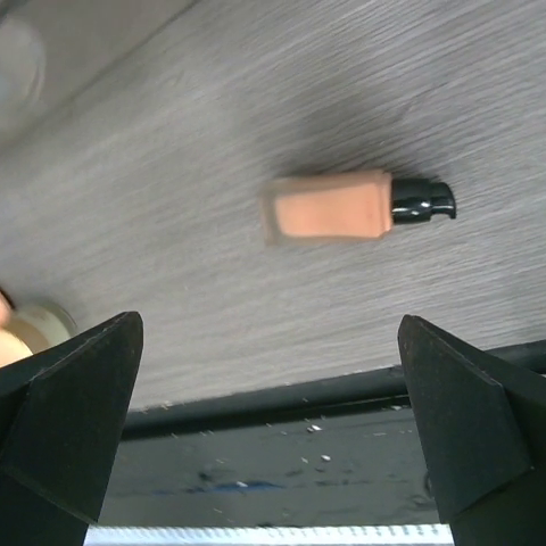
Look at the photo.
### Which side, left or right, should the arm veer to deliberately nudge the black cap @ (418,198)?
right

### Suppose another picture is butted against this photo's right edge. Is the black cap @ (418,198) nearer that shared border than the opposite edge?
yes

